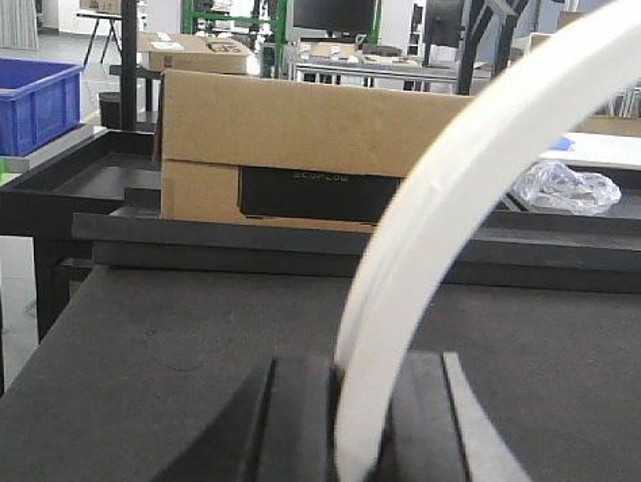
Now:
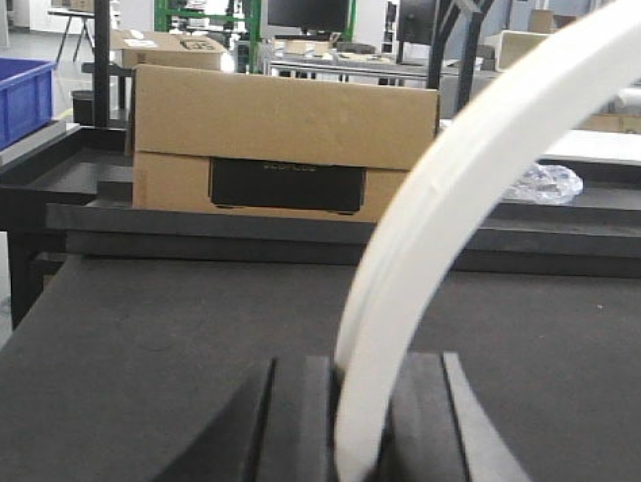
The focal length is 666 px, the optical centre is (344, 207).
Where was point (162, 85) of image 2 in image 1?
[191, 92]
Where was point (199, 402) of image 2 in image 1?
hidden
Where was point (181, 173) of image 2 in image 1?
[210, 182]
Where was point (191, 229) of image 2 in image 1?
[219, 240]
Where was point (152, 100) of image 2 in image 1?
[180, 107]
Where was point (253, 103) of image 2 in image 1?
[284, 110]
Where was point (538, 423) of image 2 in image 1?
[590, 456]
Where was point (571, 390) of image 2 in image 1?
[622, 420]
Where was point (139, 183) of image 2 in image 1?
[167, 191]
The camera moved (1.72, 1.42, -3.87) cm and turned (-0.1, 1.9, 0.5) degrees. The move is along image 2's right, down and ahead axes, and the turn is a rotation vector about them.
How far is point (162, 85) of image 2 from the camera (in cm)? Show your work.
Same point in image 1: (191, 92)
Lens distortion: small
Without the rotation = (191, 92) rotated by (0.1, -1.9, -0.5) degrees = (166, 91)
Shift in y = 91 - 85 = 6 px, too small to triangulate
Estimated depth ~ 95.8 cm
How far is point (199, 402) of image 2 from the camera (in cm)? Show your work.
Same point in image 1: hidden, so can't triangulate
Estimated depth ~ 68.9 cm
